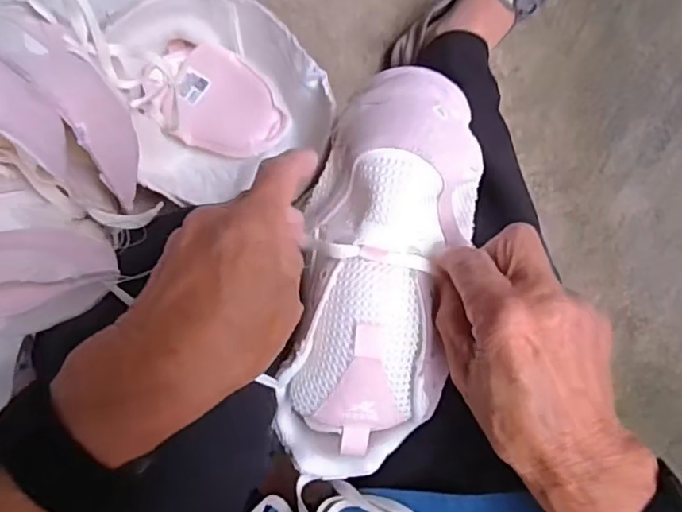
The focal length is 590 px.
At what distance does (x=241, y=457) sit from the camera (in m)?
0.332

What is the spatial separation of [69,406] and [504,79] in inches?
26.02

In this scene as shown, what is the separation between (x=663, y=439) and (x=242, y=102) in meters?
0.677

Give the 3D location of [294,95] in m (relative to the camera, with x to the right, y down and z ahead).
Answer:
(-0.035, -0.119, 0.434)

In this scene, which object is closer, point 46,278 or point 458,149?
point 46,278

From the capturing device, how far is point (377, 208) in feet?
1.041

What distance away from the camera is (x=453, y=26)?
60.4cm

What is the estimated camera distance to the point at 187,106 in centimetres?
47.5

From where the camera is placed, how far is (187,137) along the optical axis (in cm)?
47.2

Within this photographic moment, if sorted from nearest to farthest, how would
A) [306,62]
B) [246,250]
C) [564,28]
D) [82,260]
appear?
[246,250]
[82,260]
[306,62]
[564,28]

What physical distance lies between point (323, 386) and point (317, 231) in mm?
92

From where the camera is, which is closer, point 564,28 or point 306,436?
point 306,436

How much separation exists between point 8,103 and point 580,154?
2.214 ft

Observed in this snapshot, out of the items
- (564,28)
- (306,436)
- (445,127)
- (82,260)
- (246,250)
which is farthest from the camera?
(564,28)

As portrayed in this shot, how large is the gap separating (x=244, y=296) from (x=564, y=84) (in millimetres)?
652

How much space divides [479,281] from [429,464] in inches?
6.52

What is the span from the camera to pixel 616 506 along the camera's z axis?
0.248 m

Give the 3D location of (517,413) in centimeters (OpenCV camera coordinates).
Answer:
(7.9, 7.0, 26.2)

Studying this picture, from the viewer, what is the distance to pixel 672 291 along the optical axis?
77.3 centimetres

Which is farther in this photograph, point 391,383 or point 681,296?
point 681,296

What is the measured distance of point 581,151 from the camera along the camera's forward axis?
2.457 ft

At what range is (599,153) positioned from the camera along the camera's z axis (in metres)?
0.754

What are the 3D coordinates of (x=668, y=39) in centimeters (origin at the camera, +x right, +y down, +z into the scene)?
(42.7, -28.2, 76.5)
